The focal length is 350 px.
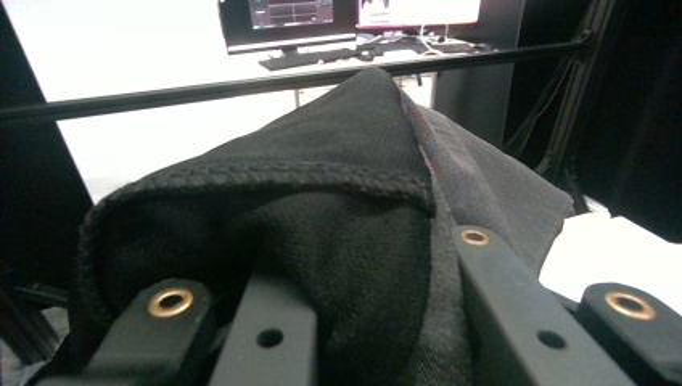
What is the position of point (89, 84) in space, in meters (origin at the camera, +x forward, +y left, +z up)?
(1.400, 1.019, 0.441)

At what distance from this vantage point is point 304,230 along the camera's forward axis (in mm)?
66

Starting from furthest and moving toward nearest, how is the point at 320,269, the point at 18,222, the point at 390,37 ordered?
the point at 390,37 > the point at 18,222 > the point at 320,269

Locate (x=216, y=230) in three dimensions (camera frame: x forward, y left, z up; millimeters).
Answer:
(73, 26, -8)

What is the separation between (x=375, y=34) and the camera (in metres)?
1.75

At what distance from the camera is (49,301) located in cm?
111.9

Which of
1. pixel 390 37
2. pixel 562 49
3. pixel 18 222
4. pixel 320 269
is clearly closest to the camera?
pixel 320 269

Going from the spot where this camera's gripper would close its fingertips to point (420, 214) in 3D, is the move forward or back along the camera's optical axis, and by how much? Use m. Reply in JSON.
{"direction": "back", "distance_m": 0.036}

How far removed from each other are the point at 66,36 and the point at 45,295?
3.103ft

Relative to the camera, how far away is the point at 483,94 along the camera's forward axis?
73.76 inches

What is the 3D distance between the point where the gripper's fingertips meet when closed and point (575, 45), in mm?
1611

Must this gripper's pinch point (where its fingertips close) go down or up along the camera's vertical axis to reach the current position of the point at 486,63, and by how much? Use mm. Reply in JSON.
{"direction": "up", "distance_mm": 485}

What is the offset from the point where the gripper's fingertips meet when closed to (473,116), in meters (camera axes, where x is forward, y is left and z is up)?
(1.881, -0.751, 0.434)

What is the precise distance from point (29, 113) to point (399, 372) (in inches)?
48.51

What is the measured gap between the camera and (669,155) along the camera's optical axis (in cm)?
126.1

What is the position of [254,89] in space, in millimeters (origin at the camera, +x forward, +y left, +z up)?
(1122, 278, 335)

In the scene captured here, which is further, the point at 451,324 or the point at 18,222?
the point at 18,222

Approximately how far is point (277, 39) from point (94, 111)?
2.905 feet

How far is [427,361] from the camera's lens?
0.210 feet

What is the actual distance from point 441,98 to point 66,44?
1.86 meters

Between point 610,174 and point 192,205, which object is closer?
point 192,205

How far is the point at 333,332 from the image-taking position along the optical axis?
63mm

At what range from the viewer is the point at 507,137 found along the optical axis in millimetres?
1860

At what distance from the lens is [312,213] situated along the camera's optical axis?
2.67 inches

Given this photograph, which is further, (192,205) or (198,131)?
(198,131)

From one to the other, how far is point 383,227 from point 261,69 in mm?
1684
